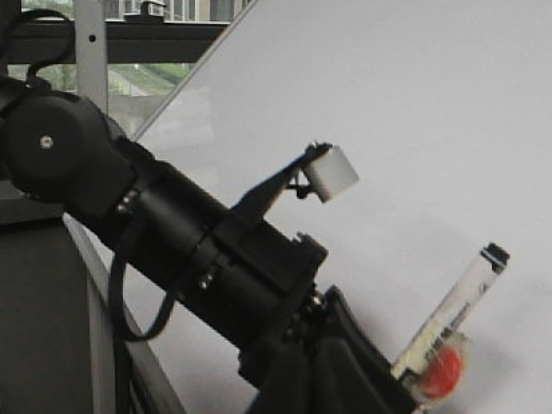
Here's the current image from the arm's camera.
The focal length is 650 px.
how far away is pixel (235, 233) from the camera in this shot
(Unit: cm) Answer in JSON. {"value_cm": 33.4}
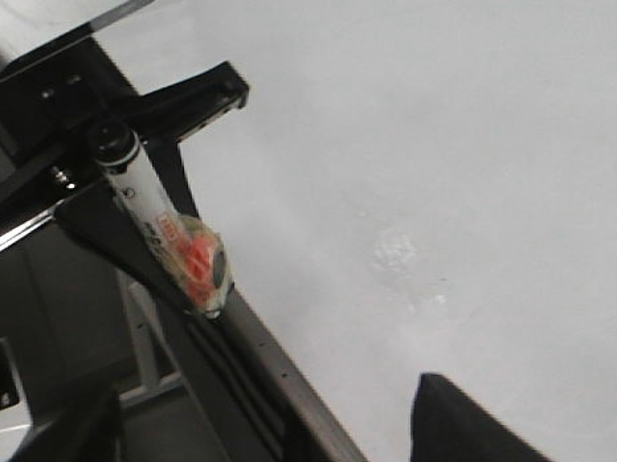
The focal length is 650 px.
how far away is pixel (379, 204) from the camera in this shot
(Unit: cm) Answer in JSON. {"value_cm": 43.9}
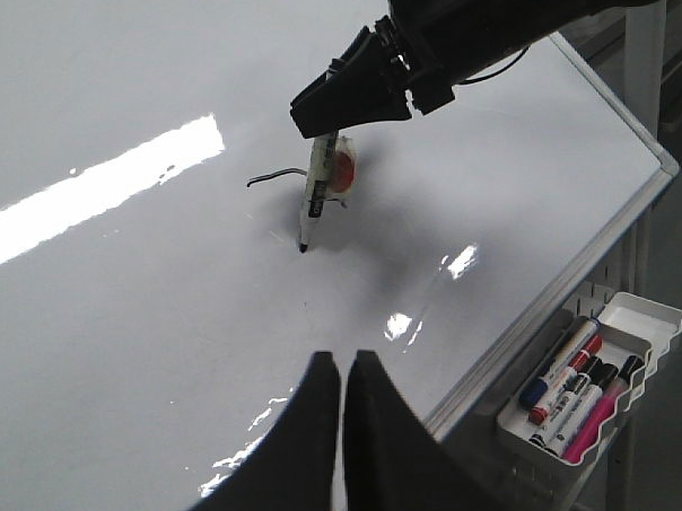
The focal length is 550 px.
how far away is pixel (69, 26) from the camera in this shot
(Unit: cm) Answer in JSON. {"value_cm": 37.4}
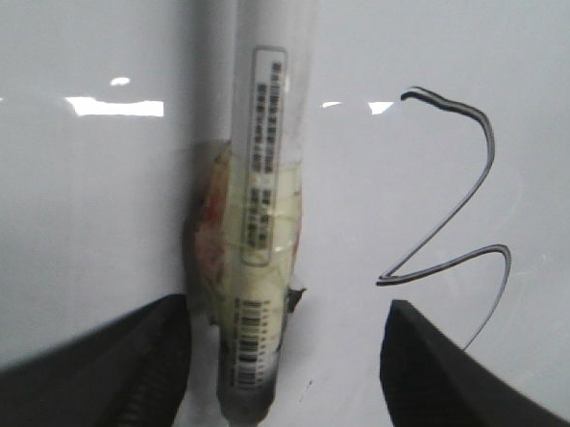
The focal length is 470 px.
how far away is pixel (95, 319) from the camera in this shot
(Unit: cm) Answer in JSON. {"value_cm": 9.8}
